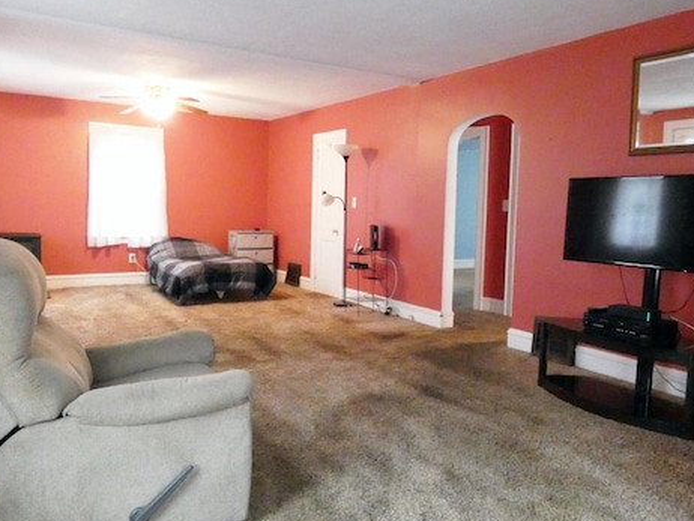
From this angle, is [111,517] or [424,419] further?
[424,419]

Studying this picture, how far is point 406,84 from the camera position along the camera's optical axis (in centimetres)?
535

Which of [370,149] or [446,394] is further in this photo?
[370,149]

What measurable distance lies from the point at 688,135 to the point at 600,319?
1270 mm

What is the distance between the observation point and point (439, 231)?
5.09 meters

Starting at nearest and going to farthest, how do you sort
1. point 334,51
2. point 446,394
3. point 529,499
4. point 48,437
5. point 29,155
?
point 48,437 < point 529,499 < point 446,394 < point 334,51 < point 29,155

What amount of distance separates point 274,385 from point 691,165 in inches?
115

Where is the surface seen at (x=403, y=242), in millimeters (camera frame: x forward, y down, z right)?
(5546, -190, 590)

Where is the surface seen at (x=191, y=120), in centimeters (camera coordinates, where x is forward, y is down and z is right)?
(748, -194, -215)

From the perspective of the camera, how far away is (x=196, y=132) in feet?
24.7

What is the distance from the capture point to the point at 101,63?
16.1 ft

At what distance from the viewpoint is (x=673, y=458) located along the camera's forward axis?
2.46 m

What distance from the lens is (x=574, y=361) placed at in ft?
12.8

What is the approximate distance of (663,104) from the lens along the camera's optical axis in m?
3.29

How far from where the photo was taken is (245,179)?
8.02 meters

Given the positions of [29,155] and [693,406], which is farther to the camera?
[29,155]

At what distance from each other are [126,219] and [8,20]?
353 centimetres

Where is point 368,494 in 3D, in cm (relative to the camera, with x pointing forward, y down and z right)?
(213, 93, 9)

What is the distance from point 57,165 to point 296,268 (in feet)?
10.5

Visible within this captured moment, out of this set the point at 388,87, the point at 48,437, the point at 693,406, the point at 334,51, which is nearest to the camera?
the point at 48,437

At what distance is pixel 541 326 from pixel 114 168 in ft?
18.9

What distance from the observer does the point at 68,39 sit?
166 inches

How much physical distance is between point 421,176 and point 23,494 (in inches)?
168
